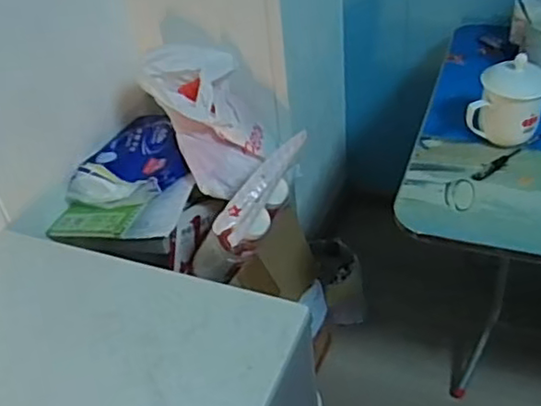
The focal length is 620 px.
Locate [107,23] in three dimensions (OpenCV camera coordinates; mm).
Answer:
(-288, -317, 1118)

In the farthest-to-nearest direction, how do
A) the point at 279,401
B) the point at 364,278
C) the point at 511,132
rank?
the point at 364,278 > the point at 511,132 > the point at 279,401

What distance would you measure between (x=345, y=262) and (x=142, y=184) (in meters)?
0.53

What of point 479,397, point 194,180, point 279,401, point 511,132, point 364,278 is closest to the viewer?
point 279,401

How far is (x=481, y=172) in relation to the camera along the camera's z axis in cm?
88.4

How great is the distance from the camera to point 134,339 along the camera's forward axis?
80.5cm

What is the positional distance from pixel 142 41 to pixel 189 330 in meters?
0.61

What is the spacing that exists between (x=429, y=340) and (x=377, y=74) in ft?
2.01

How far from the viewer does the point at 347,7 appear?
53.45 inches

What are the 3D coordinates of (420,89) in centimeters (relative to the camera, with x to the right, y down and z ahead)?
(33.7, -25.5, 138.6)

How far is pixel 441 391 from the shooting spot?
1.25m

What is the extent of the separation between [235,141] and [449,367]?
645 millimetres

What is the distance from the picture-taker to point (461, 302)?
50.76 inches

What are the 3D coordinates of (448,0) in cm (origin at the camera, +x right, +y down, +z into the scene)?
(36.3, -41.3, 126.0)

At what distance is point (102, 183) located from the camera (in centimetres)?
110.4

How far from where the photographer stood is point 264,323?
80.9cm

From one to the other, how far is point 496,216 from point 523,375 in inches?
22.58

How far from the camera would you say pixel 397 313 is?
1.35 meters

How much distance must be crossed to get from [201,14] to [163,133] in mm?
225

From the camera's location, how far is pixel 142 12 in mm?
1153

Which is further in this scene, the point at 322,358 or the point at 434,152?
the point at 322,358

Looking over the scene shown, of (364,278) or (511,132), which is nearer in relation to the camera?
(511,132)
